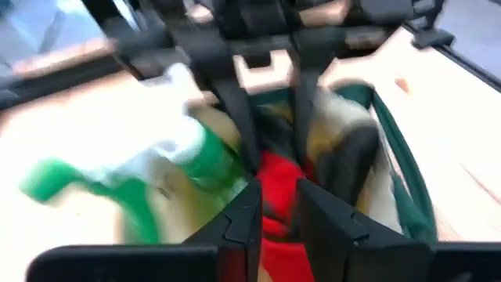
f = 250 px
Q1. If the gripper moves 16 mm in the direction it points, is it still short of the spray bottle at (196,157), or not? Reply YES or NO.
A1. YES

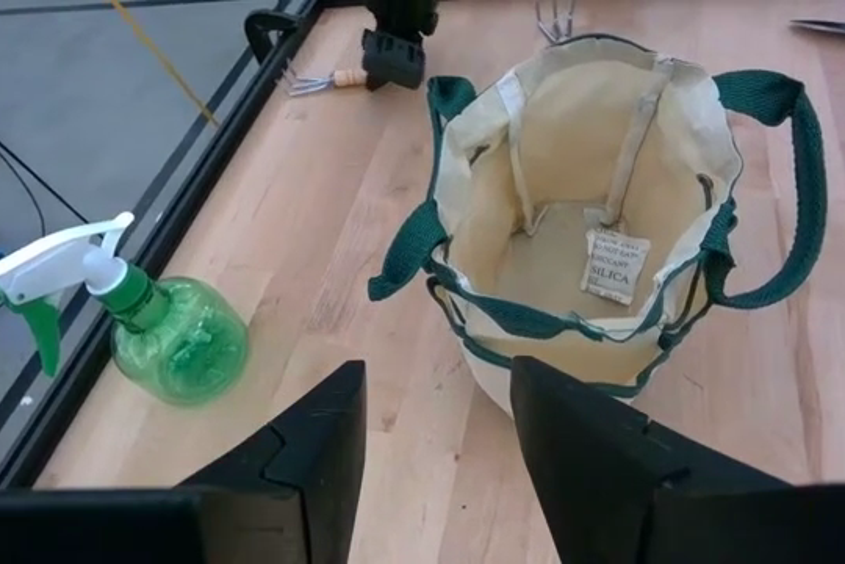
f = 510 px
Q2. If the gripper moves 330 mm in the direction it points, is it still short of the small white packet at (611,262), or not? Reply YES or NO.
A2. NO

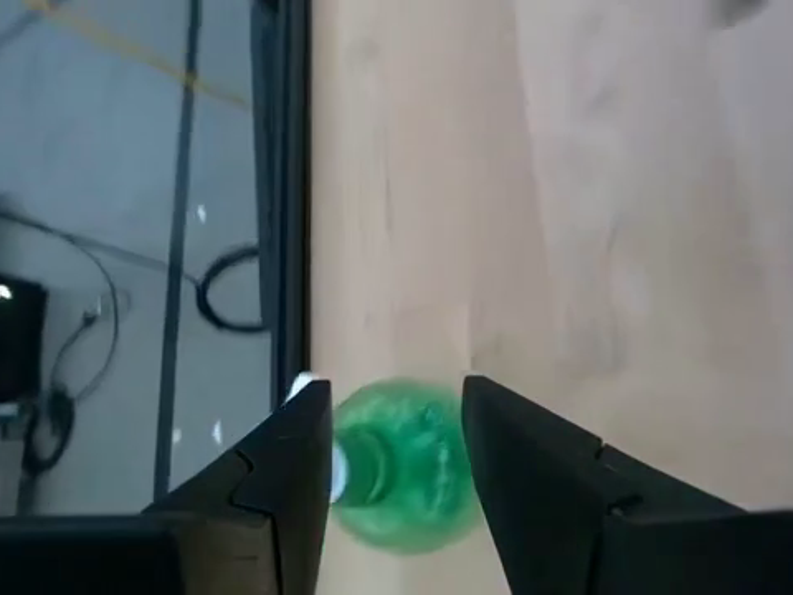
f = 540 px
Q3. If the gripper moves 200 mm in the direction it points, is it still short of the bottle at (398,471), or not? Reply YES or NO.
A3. NO

